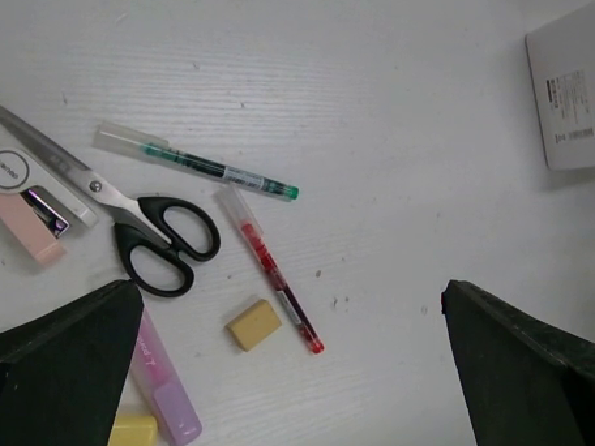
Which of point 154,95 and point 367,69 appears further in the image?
point 367,69

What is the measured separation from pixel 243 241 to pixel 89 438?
0.819 ft

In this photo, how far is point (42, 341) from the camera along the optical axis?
0.322ft

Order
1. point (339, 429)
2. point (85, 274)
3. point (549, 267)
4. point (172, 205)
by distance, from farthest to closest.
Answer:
point (549, 267) → point (339, 429) → point (172, 205) → point (85, 274)

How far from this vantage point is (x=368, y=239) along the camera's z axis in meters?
0.41

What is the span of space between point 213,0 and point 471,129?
0.25 metres

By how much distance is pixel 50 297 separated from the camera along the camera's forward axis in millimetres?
307

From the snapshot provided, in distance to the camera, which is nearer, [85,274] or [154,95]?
[85,274]

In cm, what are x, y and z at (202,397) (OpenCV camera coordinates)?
(-6.4, 11.8, 34.5)

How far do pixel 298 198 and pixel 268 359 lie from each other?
0.392 feet

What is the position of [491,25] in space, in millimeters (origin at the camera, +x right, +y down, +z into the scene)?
(185, -189, 485)

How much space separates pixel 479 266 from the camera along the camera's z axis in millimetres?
463

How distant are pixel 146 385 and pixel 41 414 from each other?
0.24m

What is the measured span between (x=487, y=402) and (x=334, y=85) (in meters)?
0.33

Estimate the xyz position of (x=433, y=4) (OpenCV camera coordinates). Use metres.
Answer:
(0.121, -0.194, 0.453)

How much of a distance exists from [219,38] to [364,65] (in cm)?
12.2

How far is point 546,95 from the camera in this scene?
0.50m

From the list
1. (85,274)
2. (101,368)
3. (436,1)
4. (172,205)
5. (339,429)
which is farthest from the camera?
(436,1)

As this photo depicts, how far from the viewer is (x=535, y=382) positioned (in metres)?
0.09

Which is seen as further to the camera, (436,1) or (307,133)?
(436,1)

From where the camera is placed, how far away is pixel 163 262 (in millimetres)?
337

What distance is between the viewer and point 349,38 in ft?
1.35

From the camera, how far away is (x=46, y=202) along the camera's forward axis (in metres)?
0.29
